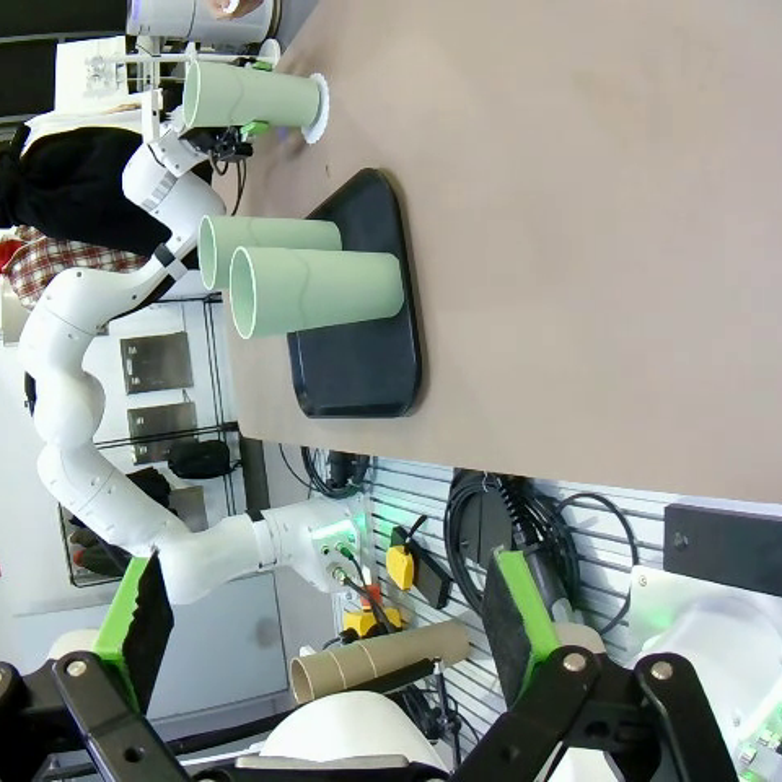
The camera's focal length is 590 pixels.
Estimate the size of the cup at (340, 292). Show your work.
Physical size ≈ 17.1 cm
Endpoints: (230, 292), (403, 292)
Size in the image = 403 - 230 = 173 px
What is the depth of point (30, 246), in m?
2.139
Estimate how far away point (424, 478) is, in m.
0.864
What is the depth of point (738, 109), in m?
0.225
